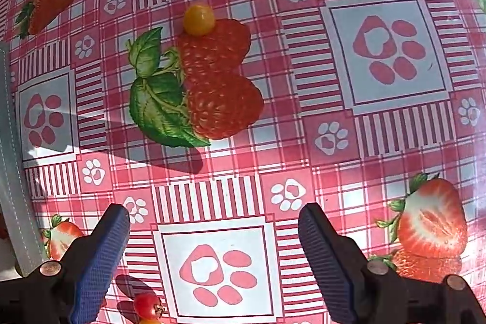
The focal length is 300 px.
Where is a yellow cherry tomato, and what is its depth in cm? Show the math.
Pixel: (200, 17)
Endpoints: (183, 20), (215, 20)
Apparent size = 215 - 183 = 32 px
Real size ≈ 1.9 cm
Depth = focal length × real size / apparent size = 300 × 1.9 / 32 = 17.8 cm
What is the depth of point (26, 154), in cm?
22.0
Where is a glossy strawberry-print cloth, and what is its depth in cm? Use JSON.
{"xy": [409, 91], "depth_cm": 15.0}
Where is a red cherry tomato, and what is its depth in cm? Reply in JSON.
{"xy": [149, 307], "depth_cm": 16.9}
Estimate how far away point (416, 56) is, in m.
0.149
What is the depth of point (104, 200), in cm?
19.6
